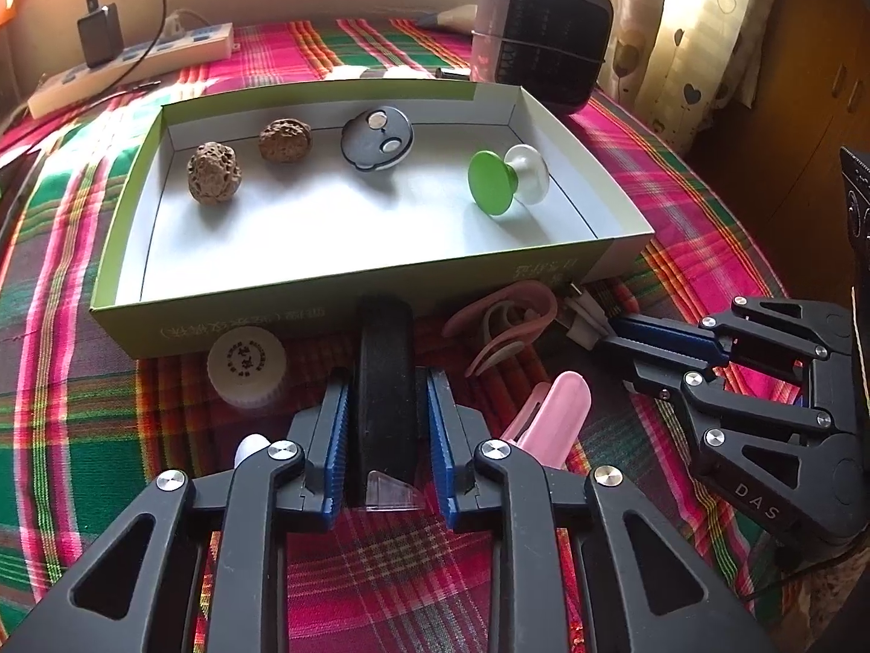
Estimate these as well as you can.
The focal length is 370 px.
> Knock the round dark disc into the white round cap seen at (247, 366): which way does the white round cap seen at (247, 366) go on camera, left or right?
left
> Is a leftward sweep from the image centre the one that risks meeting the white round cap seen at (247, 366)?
yes
